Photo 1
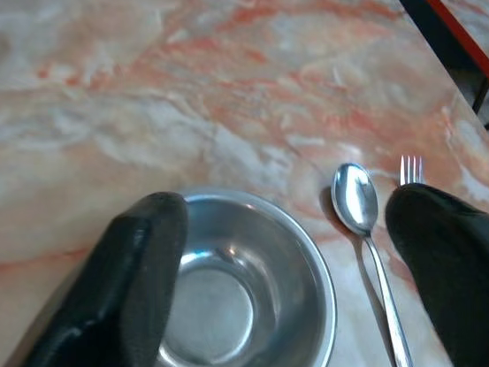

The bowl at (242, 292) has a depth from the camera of 22.8 centimetres.
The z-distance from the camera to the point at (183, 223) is 10.0 centimetres.
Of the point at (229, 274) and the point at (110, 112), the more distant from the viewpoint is the point at (110, 112).
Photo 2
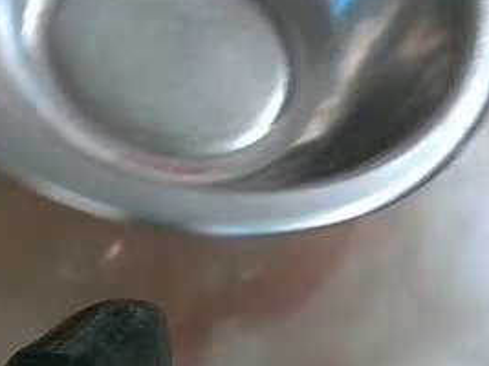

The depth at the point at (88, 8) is 17.9 centimetres.
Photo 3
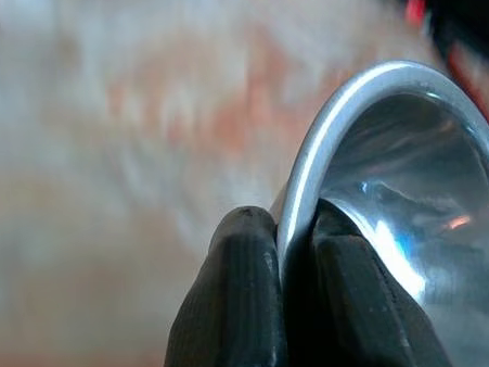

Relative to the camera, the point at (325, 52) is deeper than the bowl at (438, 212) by 30.6 centimetres.
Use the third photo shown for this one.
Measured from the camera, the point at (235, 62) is 35.9 centimetres away.
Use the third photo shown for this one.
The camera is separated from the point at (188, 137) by 27.7 centimetres.
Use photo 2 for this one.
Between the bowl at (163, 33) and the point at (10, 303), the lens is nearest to the point at (10, 303).
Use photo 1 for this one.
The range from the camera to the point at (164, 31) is 37.4 centimetres.
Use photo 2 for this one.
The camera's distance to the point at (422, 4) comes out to 17.0 centimetres.
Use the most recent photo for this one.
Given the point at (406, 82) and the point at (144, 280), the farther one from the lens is the point at (144, 280).
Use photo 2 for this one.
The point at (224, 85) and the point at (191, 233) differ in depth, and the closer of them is the point at (191, 233).
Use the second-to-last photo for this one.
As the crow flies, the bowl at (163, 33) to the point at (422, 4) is 6.0 centimetres.
